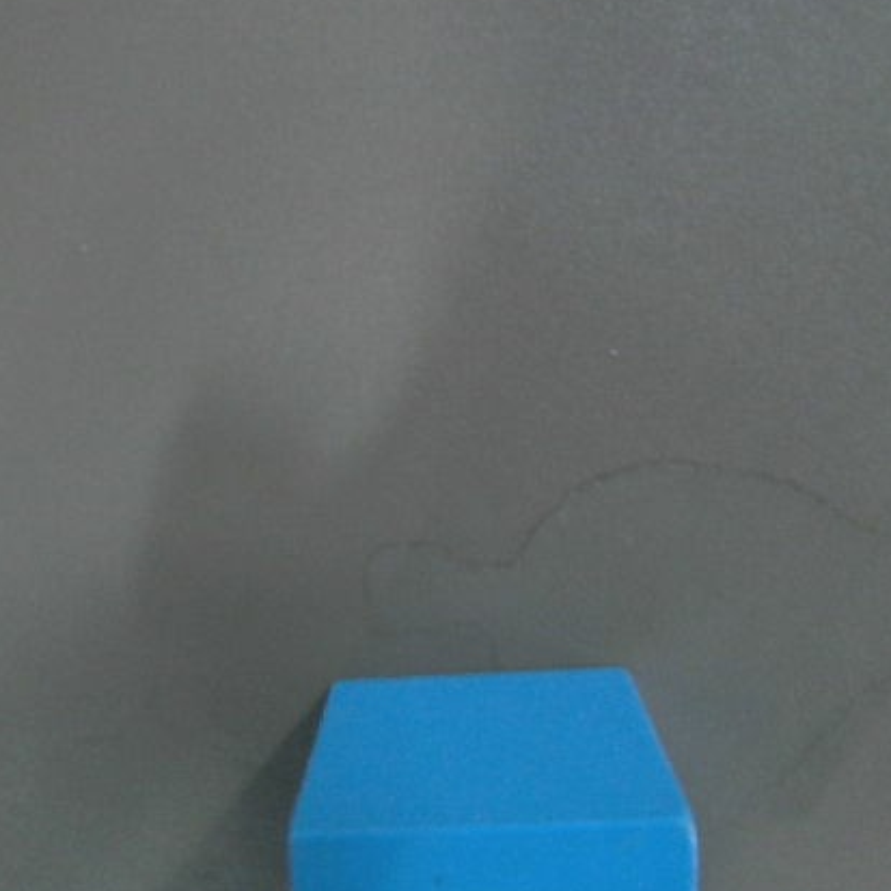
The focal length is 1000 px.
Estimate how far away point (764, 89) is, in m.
0.159
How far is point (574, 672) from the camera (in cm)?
16.9
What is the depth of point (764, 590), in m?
0.169
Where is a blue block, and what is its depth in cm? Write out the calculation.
Pixel: (514, 792)
Endpoints: (303, 792), (680, 792)
Apparent size = 680 − 303 = 377 px
Real size ≈ 5.0 cm
Distance from the camera = focal length × real size ÷ apparent size = 1000 × 5.0 ÷ 377 = 13.3 cm
